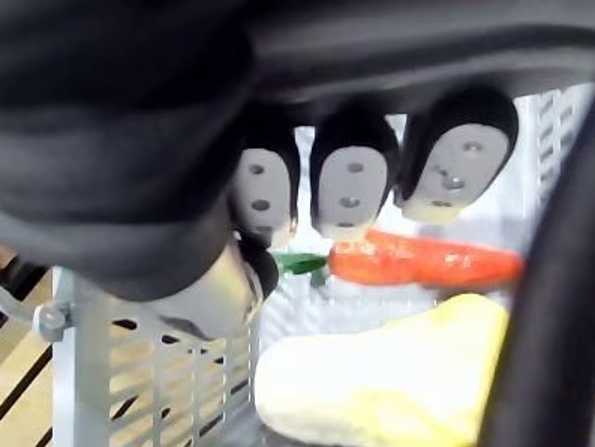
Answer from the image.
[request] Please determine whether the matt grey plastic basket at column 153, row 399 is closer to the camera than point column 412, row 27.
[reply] nope
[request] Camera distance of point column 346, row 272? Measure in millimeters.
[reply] 353 millimeters
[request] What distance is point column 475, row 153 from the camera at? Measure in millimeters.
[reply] 94 millimeters
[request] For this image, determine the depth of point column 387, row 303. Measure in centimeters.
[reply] 36.2 centimeters
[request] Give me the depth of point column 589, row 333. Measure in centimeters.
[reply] 5.3 centimeters
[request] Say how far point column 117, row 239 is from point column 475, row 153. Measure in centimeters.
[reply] 7.0 centimeters
